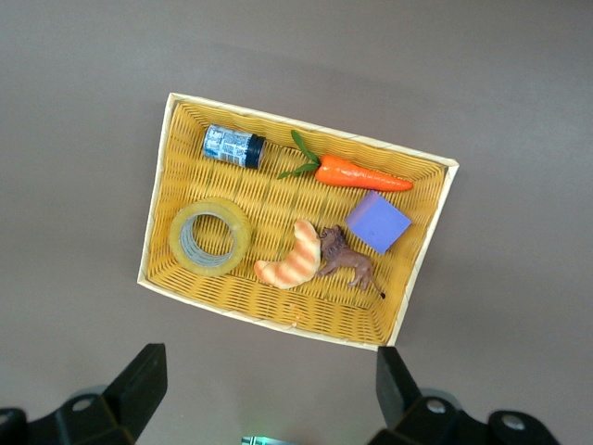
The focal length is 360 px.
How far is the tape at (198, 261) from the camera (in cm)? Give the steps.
Real size ≈ 11.0 cm
Opposite edges: (194, 203), (228, 271)
Size in pixels = sqrt((228 - 194)^2 + (271 - 203)^2) = 76 px
Distance = focal length * real size / size in pixels = 360 * 11.0 / 76 = 52.1 cm
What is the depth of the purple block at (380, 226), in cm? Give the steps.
Real size ≈ 7.2 cm
Opposite edges: (357, 206), (396, 239)
Size in pixels = sqrt((396 - 357)^2 + (239 - 206)^2) = 51 px
Distance = focal length * real size / size in pixels = 360 * 7.2 / 51 = 50.8 cm
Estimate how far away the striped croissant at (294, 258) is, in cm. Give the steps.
Real size ≈ 10.3 cm
Opposite edges: (269, 284), (317, 236)
Size in pixels = sqrt((317 - 269)^2 + (284 - 236)^2) = 68 px
Distance = focal length * real size / size in pixels = 360 * 10.3 / 68 = 54.5 cm
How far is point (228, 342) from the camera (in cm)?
60.2
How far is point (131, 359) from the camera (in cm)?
61.7
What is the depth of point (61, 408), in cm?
10.3
